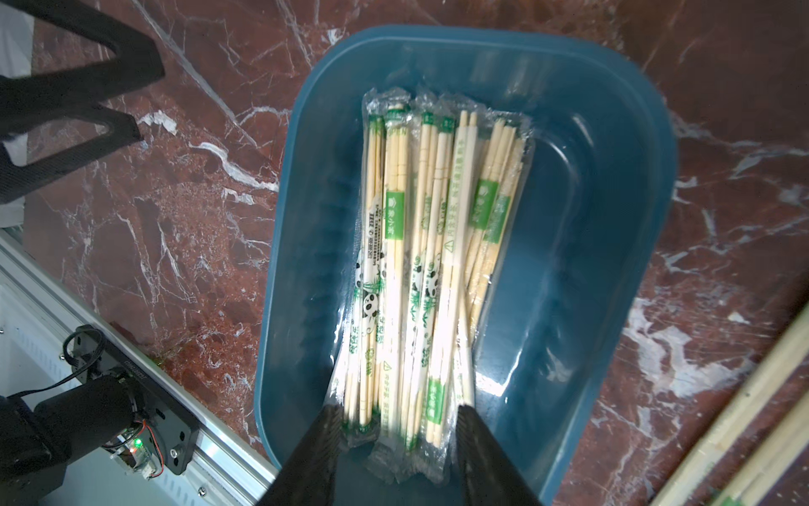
1. What is the forward (approach-axis) distance from the jaw tips to the green label located at (487,187)?
[A] 4.1 inches [B] 2.0 inches
A
2. Which way is the green label located at (487,187) from the fingertips, left or right, and how far?
[A] 2.1 inches right [B] 2.1 inches left
A
3. In the hand cam, gripper up or down to aim squarely at the green label located at (487,187)?
[A] up [B] down
A
